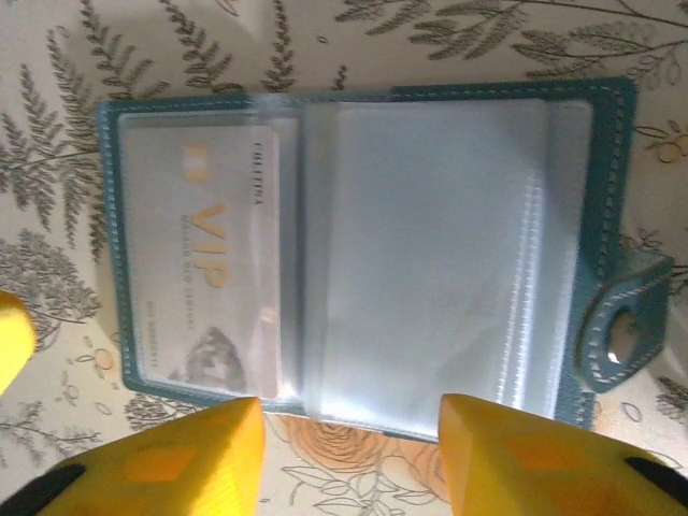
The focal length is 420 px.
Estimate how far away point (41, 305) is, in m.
0.172
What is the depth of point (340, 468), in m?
0.144
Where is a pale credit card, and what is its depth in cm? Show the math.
Location: (201, 185)
Edge pixels: (199, 127), (203, 391)
Span in the image = sqrt((203 - 199)^2 + (391 - 127)^2) = 264 px
True span: about 8.9 cm
Depth = focal length * true span / span in the image = 420 * 8.9 / 264 = 14.2 cm
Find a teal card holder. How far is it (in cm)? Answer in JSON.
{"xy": [447, 220], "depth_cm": 11.1}
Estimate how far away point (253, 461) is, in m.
0.085
